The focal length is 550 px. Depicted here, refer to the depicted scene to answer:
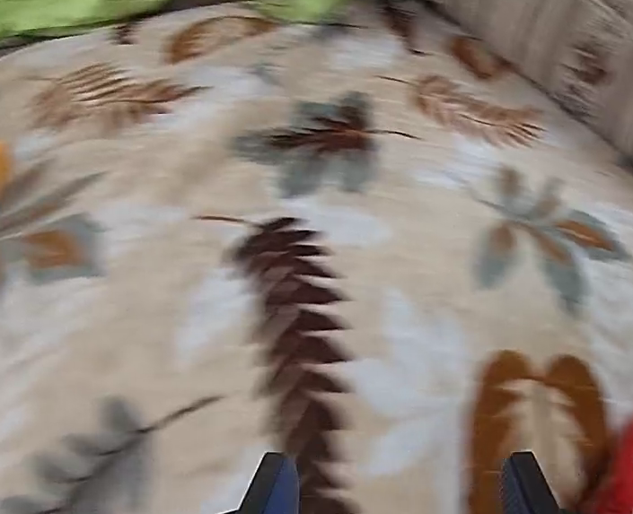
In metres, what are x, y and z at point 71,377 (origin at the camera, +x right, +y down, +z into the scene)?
(-0.121, 0.054, 0.246)

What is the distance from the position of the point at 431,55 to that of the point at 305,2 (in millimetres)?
166

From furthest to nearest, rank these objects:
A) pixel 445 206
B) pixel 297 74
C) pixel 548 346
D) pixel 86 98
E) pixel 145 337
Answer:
pixel 297 74 → pixel 86 98 → pixel 445 206 → pixel 548 346 → pixel 145 337

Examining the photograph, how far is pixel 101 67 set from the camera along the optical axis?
502mm

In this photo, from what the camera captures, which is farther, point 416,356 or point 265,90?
point 265,90

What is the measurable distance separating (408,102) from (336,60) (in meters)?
0.100

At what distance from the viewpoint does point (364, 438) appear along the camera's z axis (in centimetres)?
24.3

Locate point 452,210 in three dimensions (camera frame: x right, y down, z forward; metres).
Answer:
(0.096, -0.035, 0.388)

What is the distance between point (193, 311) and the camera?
0.287 m

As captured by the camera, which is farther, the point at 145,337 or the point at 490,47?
the point at 490,47

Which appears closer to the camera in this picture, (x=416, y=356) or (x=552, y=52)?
(x=416, y=356)

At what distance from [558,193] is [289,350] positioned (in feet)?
0.953

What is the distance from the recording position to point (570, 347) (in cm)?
30.7

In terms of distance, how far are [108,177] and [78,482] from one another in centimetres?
22.5

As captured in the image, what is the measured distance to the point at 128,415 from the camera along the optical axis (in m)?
0.235

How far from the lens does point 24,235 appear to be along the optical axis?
0.319 meters

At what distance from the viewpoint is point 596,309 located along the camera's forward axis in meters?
0.337

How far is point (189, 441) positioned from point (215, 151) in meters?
0.238

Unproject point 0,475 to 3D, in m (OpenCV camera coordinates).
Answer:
(-0.143, 0.089, 0.200)

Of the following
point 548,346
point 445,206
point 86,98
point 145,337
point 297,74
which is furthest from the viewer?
point 297,74

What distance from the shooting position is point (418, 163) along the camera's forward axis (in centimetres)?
43.2

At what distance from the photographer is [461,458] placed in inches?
9.54

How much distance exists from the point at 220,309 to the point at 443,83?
405mm
